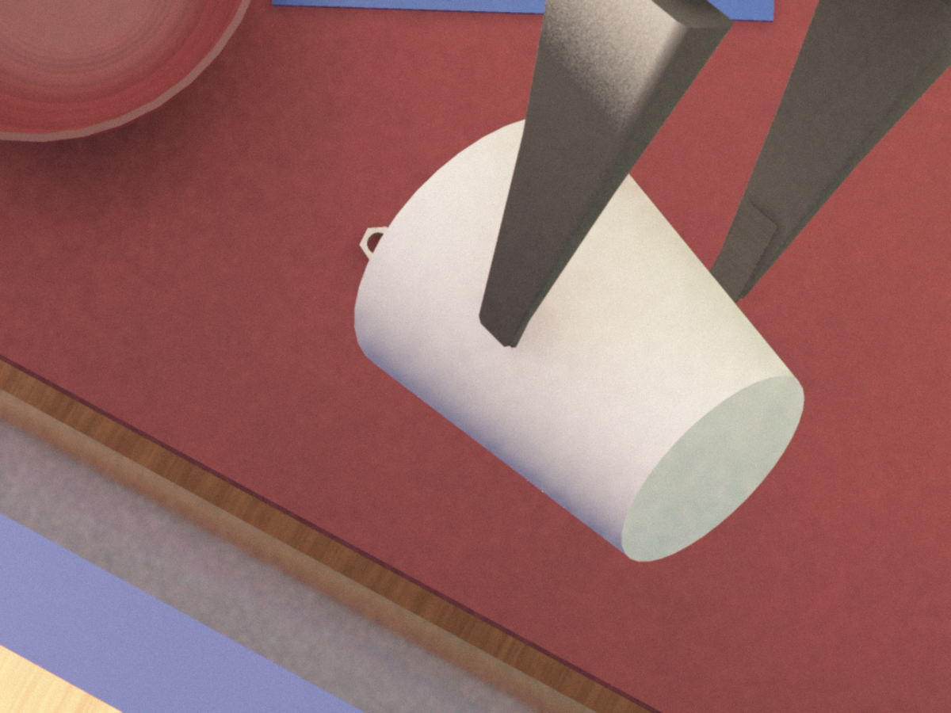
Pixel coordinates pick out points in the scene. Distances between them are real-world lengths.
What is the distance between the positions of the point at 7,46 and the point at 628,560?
0.322 meters

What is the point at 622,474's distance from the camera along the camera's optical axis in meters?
0.491

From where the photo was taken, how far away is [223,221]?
789 mm

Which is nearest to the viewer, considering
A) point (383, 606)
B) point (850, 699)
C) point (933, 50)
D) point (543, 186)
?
point (543, 186)

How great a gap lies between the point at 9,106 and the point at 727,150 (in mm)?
285

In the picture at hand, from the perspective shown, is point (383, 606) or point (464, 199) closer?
point (464, 199)

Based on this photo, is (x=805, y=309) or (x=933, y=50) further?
(x=805, y=309)

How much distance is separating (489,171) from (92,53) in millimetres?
326

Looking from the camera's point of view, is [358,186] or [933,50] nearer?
[933,50]

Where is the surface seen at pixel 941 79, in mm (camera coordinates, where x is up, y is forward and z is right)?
(112, 796, 188)

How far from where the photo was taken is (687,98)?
2.608 ft

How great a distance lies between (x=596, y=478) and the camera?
496 mm

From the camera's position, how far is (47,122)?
0.763 m

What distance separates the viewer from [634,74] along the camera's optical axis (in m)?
0.432

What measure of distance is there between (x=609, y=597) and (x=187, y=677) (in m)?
0.440

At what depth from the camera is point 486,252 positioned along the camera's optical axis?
50.9cm

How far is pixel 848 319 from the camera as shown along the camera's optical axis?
784mm

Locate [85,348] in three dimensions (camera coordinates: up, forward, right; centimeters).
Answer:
(0.3, 78.2, -15.5)

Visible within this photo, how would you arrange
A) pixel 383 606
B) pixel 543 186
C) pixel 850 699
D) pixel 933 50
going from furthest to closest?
pixel 383 606
pixel 850 699
pixel 933 50
pixel 543 186

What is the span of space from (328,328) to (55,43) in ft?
0.525

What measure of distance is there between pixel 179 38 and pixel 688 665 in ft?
1.044

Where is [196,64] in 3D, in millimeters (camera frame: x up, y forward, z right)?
(113, 760, -108)

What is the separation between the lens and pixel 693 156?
79.2 centimetres
